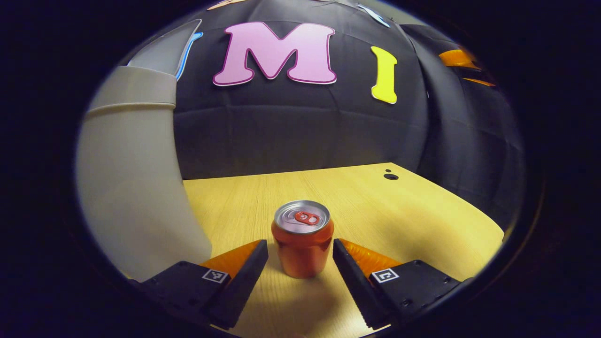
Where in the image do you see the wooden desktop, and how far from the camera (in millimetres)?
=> column 375, row 206, 331 millimeters
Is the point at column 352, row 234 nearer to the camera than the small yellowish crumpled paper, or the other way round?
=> I can't find the small yellowish crumpled paper in this picture.
